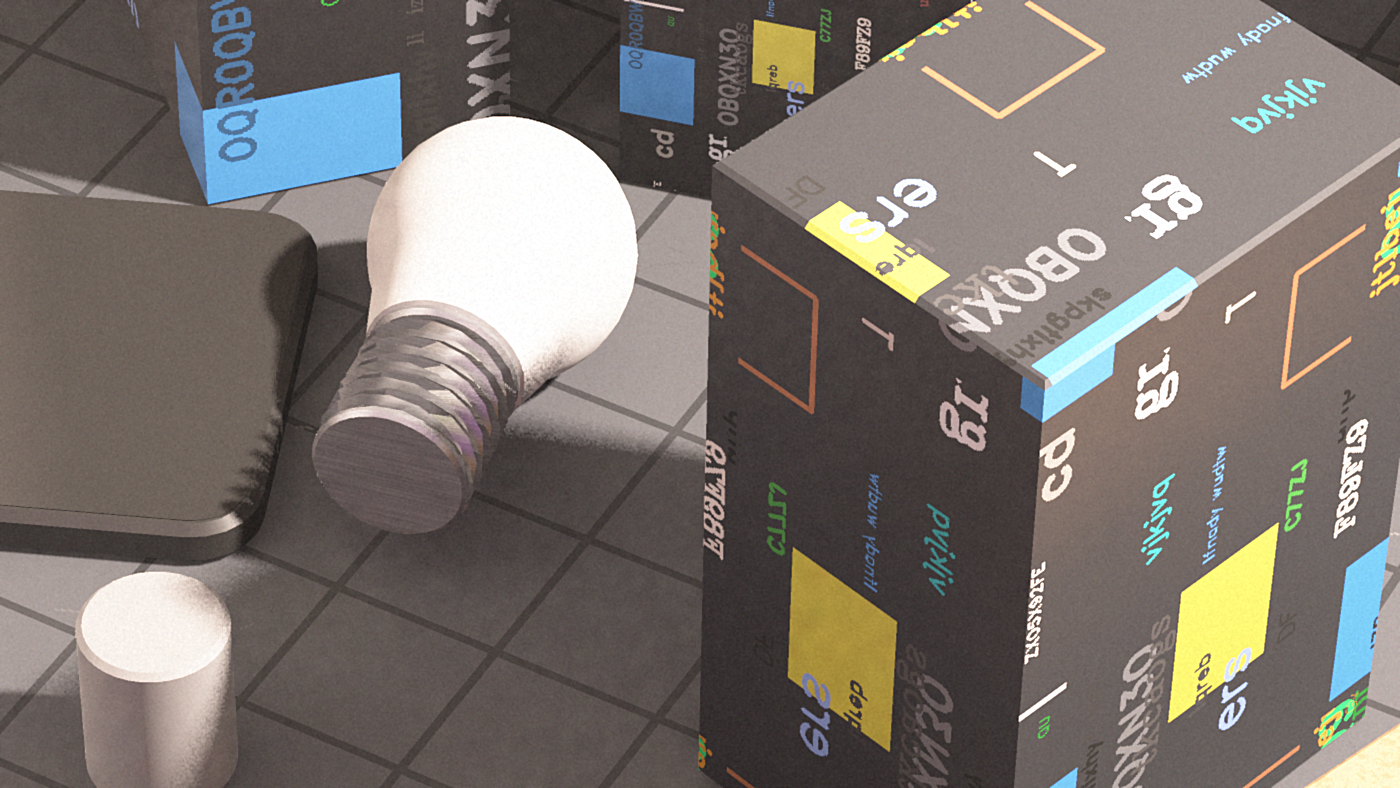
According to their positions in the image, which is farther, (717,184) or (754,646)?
(754,646)

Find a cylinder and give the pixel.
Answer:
[157, 684]

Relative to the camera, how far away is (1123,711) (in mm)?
802

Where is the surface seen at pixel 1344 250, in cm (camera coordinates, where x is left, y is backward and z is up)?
(-8.7, -77.9, 1.9)

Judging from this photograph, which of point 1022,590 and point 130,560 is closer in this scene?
point 1022,590

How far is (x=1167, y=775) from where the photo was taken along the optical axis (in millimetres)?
822

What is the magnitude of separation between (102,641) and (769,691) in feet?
0.317

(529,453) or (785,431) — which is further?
(529,453)

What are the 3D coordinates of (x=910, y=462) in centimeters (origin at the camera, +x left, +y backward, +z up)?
(-2.8, -77.0, -0.9)

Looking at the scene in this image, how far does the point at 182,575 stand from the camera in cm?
83.8

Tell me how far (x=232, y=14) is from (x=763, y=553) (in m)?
0.160

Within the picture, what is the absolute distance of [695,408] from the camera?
0.909m

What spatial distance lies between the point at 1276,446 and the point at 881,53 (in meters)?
0.144

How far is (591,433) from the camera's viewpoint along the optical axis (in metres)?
0.904

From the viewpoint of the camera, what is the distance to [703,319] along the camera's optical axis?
924mm

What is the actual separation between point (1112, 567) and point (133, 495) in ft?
0.579

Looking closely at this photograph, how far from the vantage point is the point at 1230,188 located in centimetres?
76.7

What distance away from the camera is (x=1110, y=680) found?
794 millimetres
